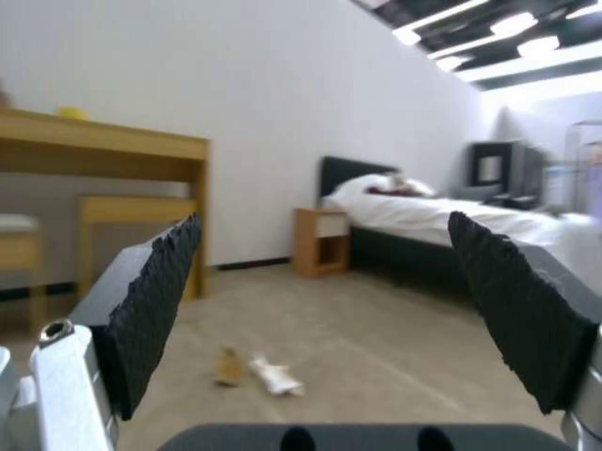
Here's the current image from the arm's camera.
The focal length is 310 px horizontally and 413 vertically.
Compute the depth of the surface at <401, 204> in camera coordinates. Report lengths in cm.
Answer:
251.6
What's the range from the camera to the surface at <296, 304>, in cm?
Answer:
203.5
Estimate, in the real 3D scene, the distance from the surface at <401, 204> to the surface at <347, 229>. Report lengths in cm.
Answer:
52.6
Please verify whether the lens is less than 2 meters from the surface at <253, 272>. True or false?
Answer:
false
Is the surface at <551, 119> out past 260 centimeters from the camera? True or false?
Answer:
true
